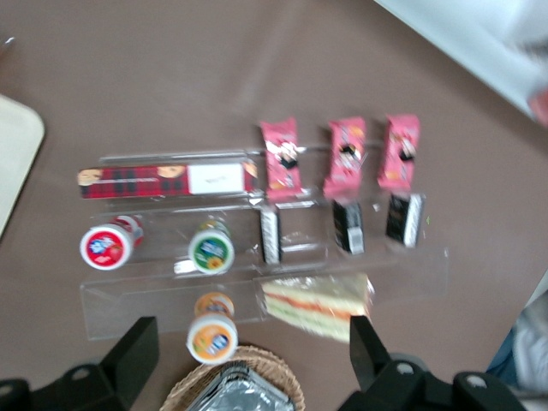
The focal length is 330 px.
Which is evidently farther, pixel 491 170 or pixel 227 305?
pixel 491 170

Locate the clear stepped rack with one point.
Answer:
[258,258]

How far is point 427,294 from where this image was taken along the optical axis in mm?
674

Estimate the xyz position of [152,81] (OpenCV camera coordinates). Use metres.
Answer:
(-0.204, -0.203, 0.536)

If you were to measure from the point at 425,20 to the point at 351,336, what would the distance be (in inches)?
24.67

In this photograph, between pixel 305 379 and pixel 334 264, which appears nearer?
pixel 334 264

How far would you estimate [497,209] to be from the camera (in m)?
0.672

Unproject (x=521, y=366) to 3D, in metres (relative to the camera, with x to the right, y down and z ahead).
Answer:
(0.720, 0.474, 0.968)

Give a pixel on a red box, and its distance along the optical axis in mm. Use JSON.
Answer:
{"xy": [167, 180], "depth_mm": 454}

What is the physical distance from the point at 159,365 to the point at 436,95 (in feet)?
2.365

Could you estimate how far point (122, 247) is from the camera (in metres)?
0.402

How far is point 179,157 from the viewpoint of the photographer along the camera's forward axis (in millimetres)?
557

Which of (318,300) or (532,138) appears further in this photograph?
(532,138)

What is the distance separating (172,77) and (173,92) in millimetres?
25

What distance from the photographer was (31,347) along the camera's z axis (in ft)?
1.852

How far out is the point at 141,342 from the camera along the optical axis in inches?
4.83

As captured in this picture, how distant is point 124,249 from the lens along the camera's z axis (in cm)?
40.3

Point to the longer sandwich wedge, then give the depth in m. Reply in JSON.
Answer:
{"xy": [317, 301], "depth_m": 0.401}

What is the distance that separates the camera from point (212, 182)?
464 mm

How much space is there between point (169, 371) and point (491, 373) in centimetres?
94.5
